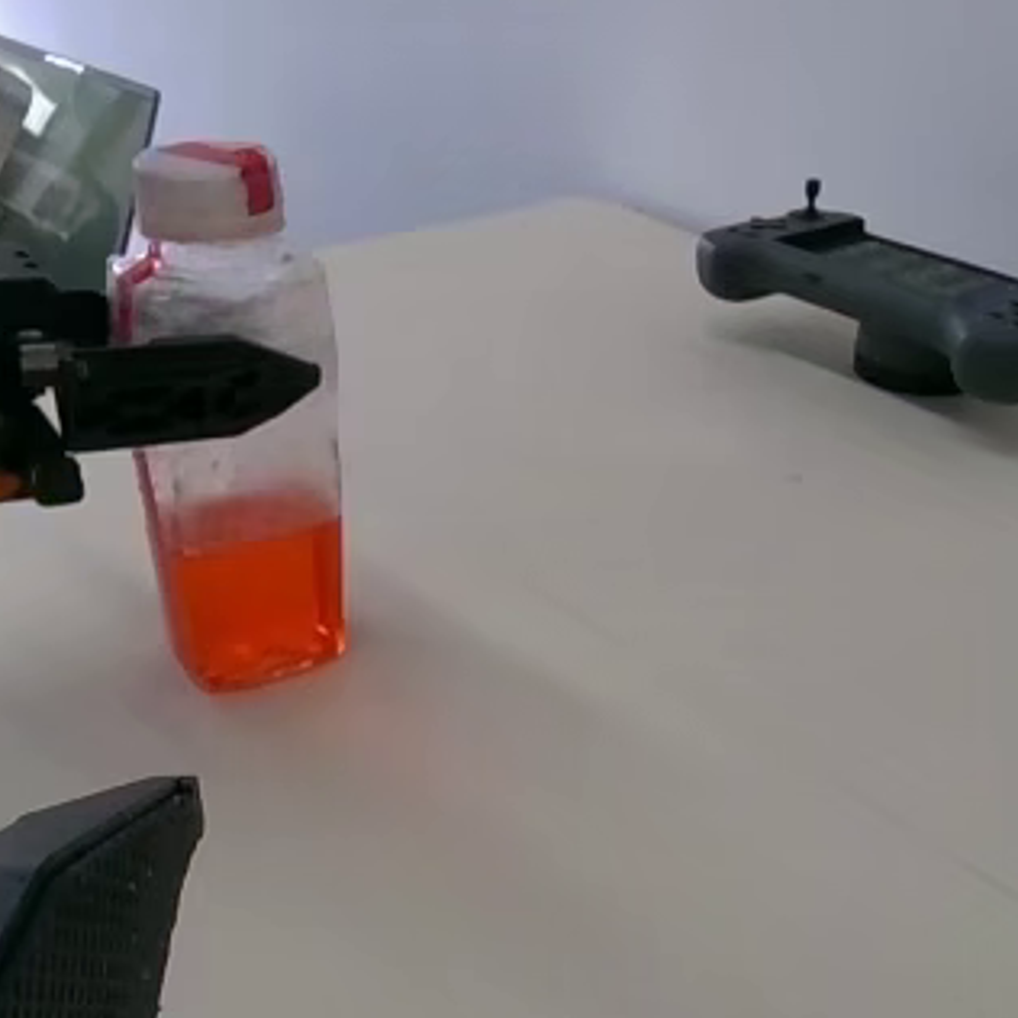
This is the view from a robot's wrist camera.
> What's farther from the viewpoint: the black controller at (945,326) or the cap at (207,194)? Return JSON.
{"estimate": "black controller"}
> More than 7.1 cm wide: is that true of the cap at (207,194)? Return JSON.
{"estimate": false}
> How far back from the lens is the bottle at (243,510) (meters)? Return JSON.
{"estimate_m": 0.38}
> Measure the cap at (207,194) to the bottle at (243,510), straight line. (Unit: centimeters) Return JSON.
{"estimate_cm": 9}
